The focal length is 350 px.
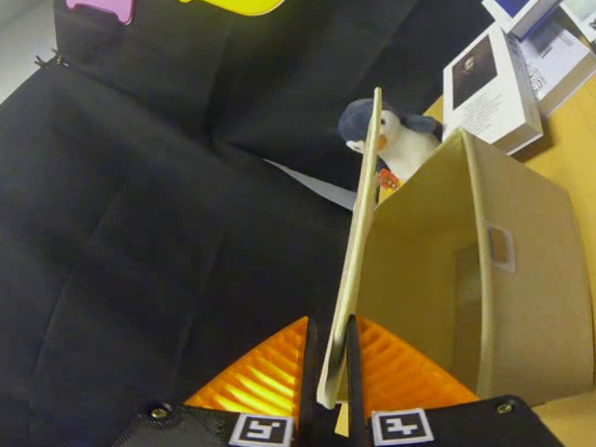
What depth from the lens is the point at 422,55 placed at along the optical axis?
0.731 metres

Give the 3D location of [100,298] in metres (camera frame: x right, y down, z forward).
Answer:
(-0.523, 0.242, 0.823)

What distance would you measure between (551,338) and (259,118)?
104.9 cm

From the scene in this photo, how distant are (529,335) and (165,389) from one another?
881 mm

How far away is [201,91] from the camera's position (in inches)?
40.48

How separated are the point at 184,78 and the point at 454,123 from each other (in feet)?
2.804

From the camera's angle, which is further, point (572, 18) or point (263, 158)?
point (263, 158)

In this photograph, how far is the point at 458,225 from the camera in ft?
1.365

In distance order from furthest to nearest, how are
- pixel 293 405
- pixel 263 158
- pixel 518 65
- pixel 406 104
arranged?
pixel 263 158 → pixel 406 104 → pixel 518 65 → pixel 293 405

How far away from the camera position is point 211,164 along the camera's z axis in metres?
1.123

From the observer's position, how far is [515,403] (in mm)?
67

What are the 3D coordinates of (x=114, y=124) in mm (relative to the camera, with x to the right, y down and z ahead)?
(-626, -357, 1040)

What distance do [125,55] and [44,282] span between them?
2.755ft

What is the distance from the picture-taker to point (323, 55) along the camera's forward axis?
0.811 meters

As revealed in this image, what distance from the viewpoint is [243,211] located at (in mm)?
1104

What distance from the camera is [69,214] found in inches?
34.47

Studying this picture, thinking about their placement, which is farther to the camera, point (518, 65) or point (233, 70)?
point (233, 70)

